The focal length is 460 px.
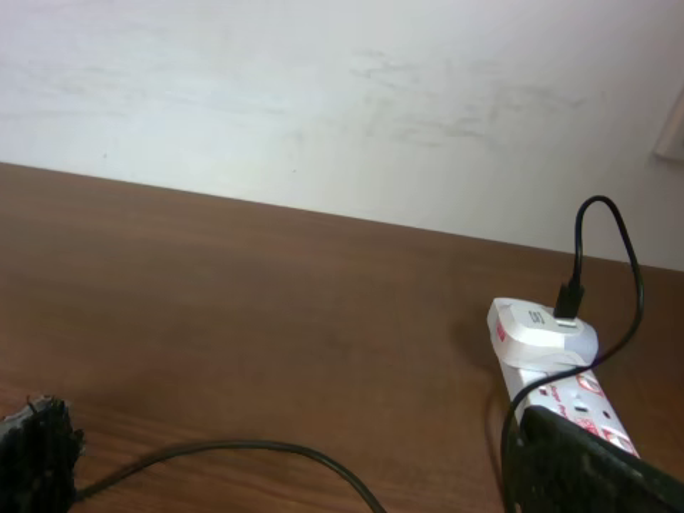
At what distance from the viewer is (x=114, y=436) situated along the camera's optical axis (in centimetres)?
27.7

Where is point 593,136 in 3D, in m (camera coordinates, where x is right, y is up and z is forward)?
(0.294, 0.142, 0.571)

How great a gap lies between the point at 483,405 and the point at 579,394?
0.217 ft

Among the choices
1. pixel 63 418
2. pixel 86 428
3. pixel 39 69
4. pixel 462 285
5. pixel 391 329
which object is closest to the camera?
pixel 63 418

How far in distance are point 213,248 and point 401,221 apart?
26.1 cm

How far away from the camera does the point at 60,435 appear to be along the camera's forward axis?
0.085 meters

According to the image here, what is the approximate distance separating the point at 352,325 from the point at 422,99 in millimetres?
301

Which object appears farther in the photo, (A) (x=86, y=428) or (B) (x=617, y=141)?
(B) (x=617, y=141)

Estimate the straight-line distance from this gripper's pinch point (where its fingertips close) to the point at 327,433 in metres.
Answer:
0.231

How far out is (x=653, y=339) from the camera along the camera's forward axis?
485 mm

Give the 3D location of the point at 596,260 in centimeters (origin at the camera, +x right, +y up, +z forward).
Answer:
(32.8, -0.4, 63.1)

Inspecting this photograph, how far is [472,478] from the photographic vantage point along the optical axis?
0.301 metres

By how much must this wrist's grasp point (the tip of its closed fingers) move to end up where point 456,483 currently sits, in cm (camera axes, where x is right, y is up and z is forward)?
(8.0, -10.7, 20.0)

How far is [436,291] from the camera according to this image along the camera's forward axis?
0.499 meters

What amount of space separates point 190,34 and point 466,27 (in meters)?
0.323

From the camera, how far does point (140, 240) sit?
498 millimetres

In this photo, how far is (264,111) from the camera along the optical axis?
22.89 inches

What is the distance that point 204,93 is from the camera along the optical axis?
57.5 cm

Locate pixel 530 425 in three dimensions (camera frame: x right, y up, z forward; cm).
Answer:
(3.7, -3.3, 9.4)

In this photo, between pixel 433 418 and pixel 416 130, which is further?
pixel 416 130

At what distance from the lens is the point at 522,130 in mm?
573

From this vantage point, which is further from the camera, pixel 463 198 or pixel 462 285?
pixel 463 198

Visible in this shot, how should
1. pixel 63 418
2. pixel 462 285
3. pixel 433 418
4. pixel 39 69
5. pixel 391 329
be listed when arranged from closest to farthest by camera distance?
pixel 63 418, pixel 433 418, pixel 391 329, pixel 462 285, pixel 39 69

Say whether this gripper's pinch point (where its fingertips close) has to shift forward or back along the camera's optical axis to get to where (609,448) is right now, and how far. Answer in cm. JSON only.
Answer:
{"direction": "back", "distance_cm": 1.8}

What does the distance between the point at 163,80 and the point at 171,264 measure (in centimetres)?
26.1

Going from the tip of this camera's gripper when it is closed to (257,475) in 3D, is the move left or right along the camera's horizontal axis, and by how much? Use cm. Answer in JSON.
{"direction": "left", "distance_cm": 4.2}

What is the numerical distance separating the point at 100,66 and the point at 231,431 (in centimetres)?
50.9
